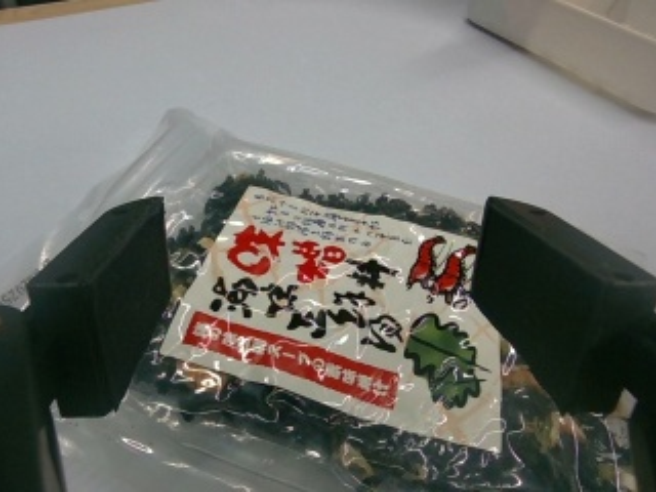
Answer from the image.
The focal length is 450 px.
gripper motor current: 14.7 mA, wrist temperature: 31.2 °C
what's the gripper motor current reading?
14.7 mA
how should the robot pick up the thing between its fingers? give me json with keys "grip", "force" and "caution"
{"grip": "close the fingers on both sides of the filled part of the packet", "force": "gentle", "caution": "the plastic is thin and may slip or tear, and squeezing hard could crush the contents"}
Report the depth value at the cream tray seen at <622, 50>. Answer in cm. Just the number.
36.3
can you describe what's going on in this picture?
a clear plastic packet full of dark, dried-looking bits is lying on a pale surface, between two black gripper fingers. it has a cream label with black and red japanese writing, plus drawings of a green leaf and something red. part of an off-white container shows in the top right corner.
